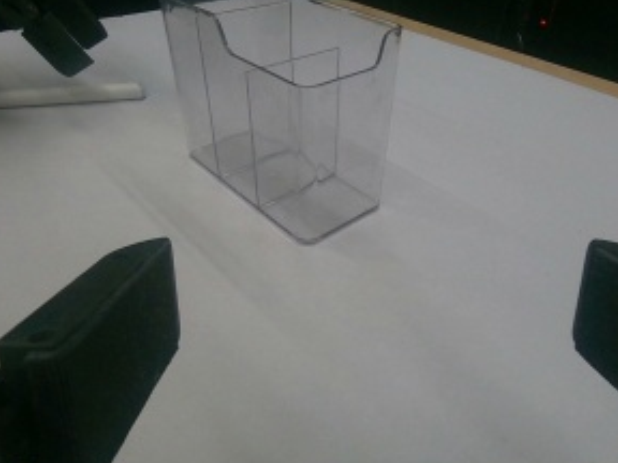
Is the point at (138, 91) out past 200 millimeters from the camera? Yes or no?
Yes.
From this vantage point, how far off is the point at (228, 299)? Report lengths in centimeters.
21.5 centimeters.
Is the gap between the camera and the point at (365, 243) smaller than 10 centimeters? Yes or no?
No.
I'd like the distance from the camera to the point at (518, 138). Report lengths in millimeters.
345 millimeters.
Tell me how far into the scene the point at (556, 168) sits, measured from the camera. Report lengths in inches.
12.3 inches.
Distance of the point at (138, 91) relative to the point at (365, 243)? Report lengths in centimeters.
24.5 centimeters.
